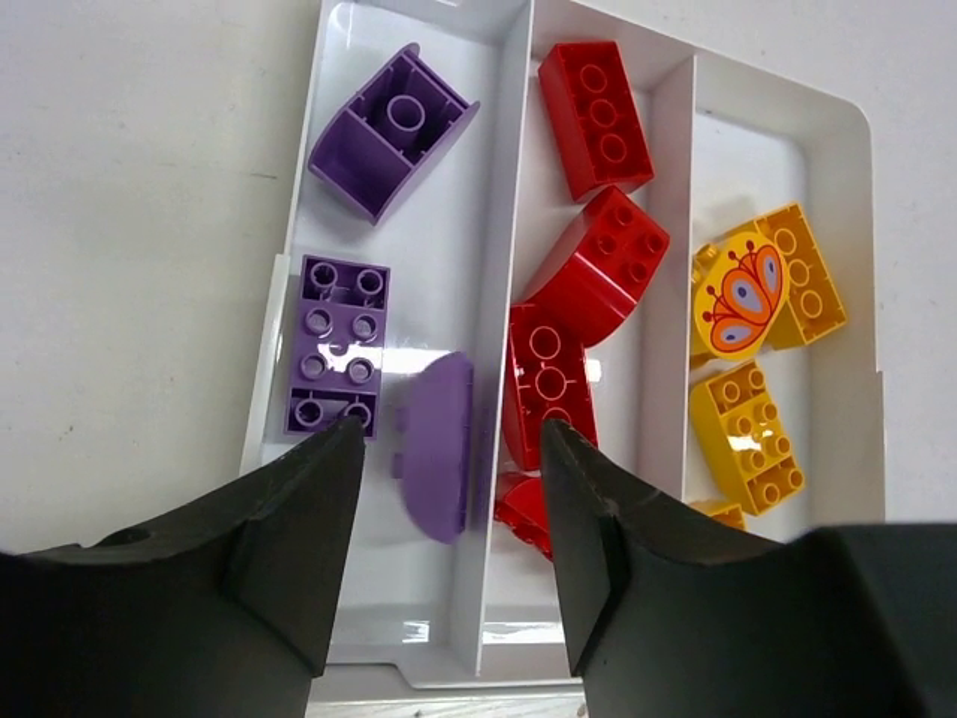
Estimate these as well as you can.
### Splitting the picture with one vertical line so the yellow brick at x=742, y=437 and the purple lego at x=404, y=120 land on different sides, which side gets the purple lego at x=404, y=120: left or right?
Left

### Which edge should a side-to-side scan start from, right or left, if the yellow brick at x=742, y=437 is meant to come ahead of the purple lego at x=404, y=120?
Right

